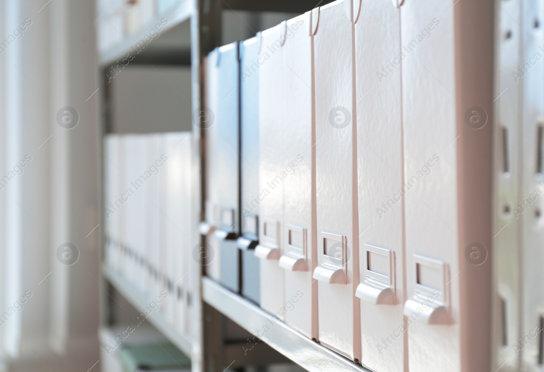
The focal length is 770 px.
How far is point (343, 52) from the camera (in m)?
0.779
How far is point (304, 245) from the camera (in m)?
0.853
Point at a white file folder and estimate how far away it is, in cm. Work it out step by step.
Position in the image: (300, 176)
Edges: (298, 18), (300, 331)
Size in the image = √((300 − 298)² + (331 − 18)²) = 313 px
True size ≈ 34.9 cm
Depth = focal length × true size ÷ size in the image = 770 × 34.9 ÷ 313 = 85.9 cm
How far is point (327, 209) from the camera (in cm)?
81.0
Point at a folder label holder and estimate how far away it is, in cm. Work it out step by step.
Position in the image: (430, 291)
Edges: (427, 257), (432, 324)
Size in the image = √((432 − 427)² + (324 − 257)²) = 67 px
True size ≈ 5.9 cm
Depth = focal length × true size ÷ size in the image = 770 × 5.9 ÷ 67 = 67.8 cm
